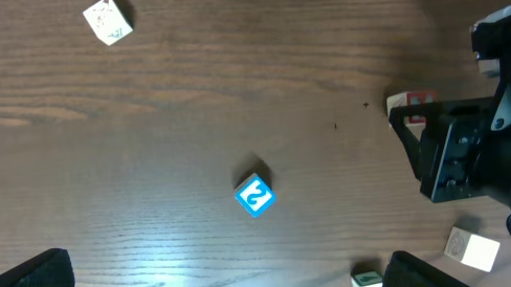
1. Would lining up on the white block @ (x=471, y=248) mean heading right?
yes
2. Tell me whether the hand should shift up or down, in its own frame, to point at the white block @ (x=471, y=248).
down
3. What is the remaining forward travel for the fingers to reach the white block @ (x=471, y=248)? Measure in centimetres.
18.2 cm
